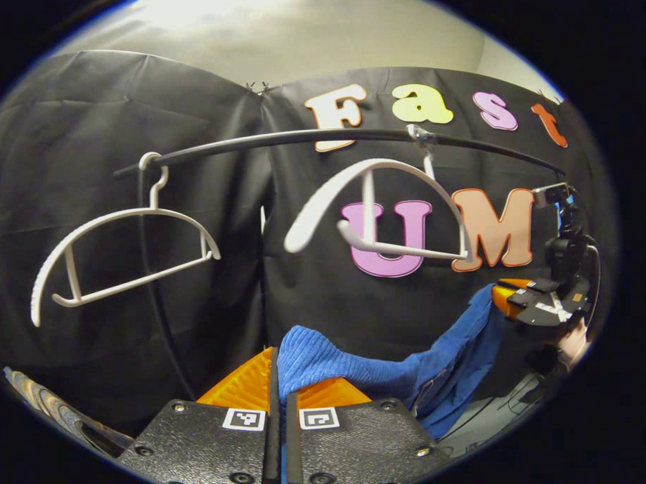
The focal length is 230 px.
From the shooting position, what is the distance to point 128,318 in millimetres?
356

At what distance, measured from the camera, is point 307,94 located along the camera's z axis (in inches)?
32.35

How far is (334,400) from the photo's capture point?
7.7 cm

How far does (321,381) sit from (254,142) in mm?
257

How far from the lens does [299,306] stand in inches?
34.87

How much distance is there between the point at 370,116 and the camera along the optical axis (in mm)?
717

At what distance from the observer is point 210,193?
63.6 cm

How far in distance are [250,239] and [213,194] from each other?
0.864 feet

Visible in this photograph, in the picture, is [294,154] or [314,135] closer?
[314,135]

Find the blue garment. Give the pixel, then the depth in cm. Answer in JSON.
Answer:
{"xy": [353, 366], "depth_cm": 11.2}

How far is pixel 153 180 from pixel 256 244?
65.9cm

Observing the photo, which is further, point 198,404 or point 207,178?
point 207,178

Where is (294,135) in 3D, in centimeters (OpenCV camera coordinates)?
(-2.7, -13.6, 22.7)

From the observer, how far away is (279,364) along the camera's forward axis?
0.104 metres

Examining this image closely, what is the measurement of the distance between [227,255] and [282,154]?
1.763 feet

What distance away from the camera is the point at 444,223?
639 millimetres

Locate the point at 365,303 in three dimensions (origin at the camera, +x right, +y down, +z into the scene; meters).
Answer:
(0.159, 0.248, 0.769)
